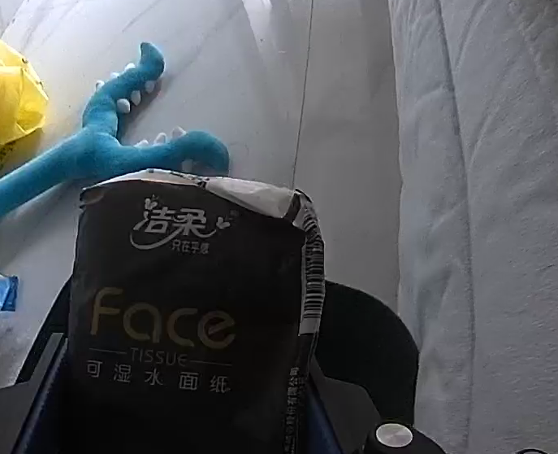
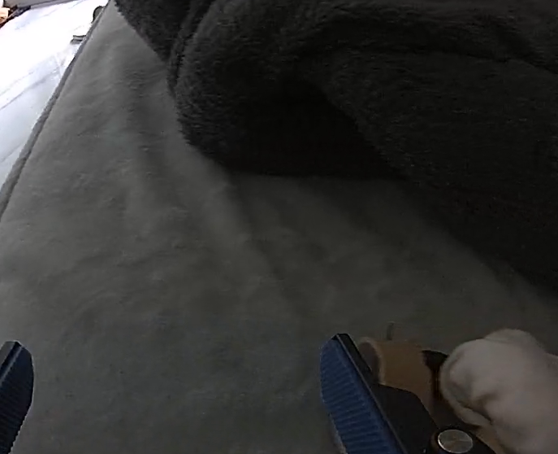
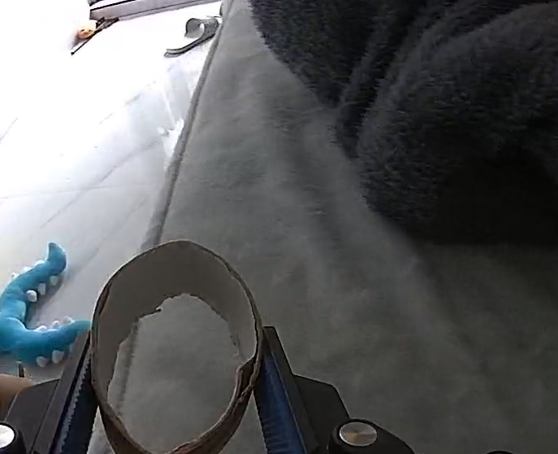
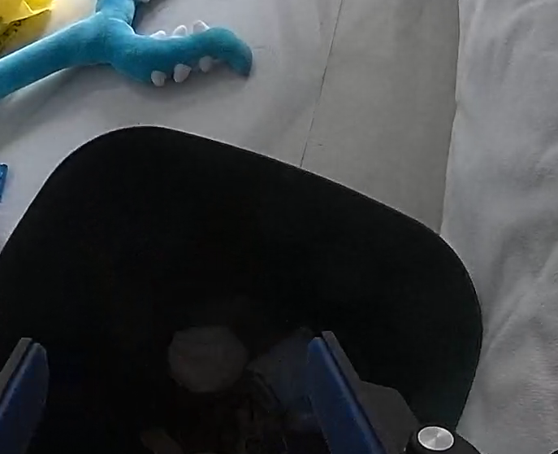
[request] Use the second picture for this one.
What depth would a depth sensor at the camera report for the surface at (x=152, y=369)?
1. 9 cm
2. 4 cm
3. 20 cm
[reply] 3
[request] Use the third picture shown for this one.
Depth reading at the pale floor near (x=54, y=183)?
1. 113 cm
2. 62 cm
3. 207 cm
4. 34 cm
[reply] 1
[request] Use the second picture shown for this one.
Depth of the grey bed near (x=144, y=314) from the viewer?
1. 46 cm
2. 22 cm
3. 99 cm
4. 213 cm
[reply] 2
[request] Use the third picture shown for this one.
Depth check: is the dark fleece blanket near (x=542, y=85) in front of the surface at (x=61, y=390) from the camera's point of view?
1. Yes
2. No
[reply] 2
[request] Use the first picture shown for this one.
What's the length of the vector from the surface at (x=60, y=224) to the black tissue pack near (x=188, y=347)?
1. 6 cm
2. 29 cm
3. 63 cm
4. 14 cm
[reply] 3
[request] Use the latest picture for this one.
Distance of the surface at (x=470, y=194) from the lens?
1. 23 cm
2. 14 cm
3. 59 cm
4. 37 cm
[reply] 1
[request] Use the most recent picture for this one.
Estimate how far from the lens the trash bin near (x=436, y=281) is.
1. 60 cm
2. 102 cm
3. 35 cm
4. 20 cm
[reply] 4
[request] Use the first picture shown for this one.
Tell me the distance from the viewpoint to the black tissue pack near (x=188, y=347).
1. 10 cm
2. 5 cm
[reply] 1
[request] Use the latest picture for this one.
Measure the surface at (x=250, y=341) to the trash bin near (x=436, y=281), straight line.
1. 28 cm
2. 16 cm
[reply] 1
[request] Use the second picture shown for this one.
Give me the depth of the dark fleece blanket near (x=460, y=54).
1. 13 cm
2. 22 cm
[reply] 2
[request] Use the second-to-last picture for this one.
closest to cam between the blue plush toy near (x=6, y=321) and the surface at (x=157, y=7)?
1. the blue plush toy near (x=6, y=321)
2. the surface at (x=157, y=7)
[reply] 1
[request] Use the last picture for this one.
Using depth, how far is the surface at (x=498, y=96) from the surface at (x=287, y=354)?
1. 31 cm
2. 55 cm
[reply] 1
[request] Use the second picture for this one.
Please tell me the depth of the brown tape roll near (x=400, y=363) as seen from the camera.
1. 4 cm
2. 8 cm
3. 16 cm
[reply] 3
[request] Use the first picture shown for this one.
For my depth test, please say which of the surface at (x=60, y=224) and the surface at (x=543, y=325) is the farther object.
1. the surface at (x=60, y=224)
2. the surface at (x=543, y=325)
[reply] 1
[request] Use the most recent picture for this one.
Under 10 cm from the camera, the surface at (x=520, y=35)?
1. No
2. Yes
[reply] 1
